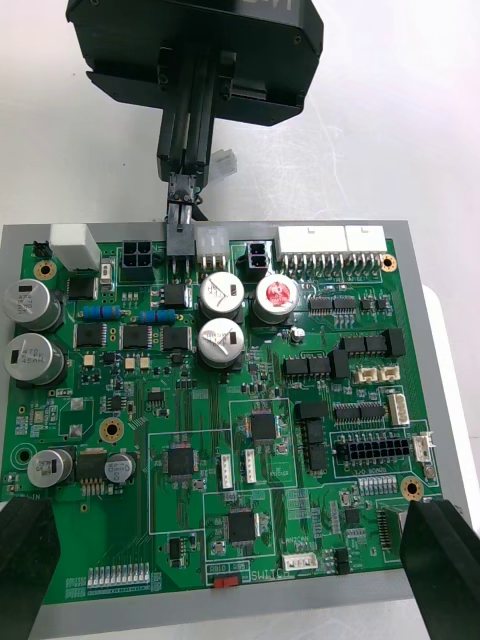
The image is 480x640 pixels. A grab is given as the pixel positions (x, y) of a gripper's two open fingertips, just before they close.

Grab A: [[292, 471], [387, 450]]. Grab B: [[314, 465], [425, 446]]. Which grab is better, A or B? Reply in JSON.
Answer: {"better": "B", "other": "finger_hits_object"}

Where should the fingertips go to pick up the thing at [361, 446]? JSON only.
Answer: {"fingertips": [[320, 461], [417, 436]]}

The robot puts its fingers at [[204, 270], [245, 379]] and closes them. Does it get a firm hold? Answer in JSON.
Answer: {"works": true}

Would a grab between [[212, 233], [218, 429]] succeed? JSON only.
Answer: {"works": true}

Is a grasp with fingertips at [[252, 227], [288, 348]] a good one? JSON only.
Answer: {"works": true}

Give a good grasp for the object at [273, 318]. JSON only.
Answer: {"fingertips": [[245, 209], [292, 371]]}

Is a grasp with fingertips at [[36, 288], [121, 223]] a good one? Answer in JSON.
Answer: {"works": true}

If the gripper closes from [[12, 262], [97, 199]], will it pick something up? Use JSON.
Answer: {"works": false, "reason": "slips"}

